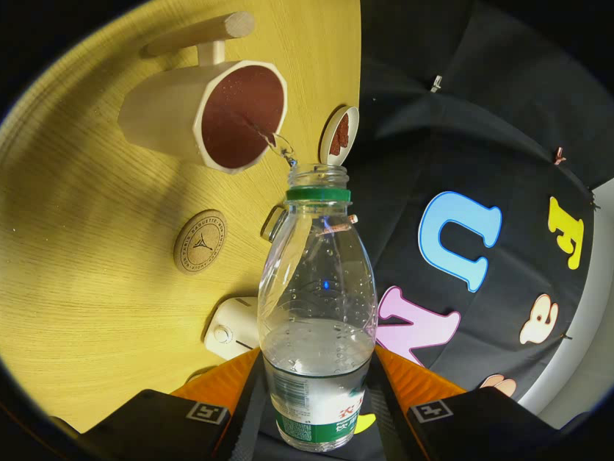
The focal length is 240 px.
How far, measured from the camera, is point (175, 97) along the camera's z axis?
0.093 meters

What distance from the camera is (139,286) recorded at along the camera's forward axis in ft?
0.647

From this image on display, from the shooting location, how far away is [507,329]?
53.3 cm

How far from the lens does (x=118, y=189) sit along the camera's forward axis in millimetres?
150

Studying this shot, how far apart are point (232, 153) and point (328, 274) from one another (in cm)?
11.2

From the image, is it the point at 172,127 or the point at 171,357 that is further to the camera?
the point at 171,357

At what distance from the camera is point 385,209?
2.351 ft

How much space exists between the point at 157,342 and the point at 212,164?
279mm

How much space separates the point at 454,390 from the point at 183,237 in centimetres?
27.5

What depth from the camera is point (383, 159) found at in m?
0.771

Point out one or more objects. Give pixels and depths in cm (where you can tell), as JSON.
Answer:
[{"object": "small round dish", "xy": [340, 135]}, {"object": "bottle", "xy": [317, 292], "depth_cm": 9.6}, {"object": "cup", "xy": [210, 112]}, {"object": "coaster", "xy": [200, 241], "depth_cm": 26.9}, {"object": "worktop", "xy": [63, 270]}]

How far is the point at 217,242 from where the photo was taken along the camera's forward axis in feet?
0.993

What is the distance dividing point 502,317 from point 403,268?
16.85 inches

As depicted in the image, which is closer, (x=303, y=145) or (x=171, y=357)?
(x=171, y=357)

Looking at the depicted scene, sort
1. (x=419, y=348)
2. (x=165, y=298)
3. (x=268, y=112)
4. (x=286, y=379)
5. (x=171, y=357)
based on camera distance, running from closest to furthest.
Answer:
(x=286, y=379)
(x=268, y=112)
(x=165, y=298)
(x=171, y=357)
(x=419, y=348)

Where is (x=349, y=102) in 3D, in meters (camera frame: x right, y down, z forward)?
(0.127, -0.462, 0.646)

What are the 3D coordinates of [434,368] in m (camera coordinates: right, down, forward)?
(0.395, 0.485, 0.551)

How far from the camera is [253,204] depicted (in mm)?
365
